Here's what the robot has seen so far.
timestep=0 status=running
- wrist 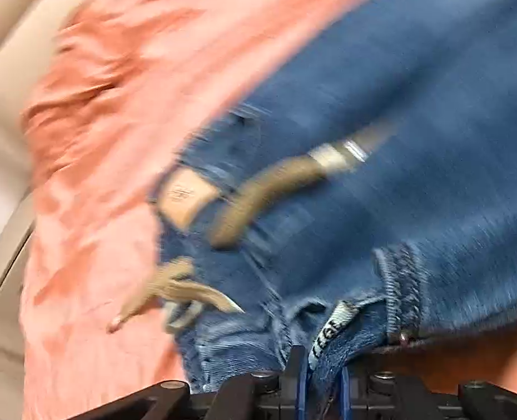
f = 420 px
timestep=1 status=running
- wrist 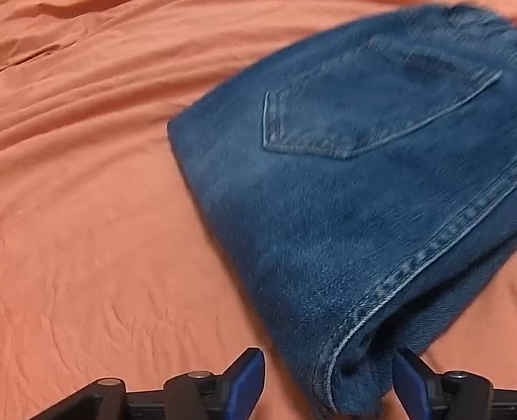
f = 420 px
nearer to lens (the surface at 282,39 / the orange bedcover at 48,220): the orange bedcover at 48,220
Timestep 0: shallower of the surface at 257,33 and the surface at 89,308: the surface at 89,308
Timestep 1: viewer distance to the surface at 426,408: 0.084 meters
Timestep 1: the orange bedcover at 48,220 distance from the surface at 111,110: 0.144 meters
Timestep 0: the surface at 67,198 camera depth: 0.628 meters
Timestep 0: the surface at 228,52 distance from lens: 0.480 meters
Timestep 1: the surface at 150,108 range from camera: 0.384 meters
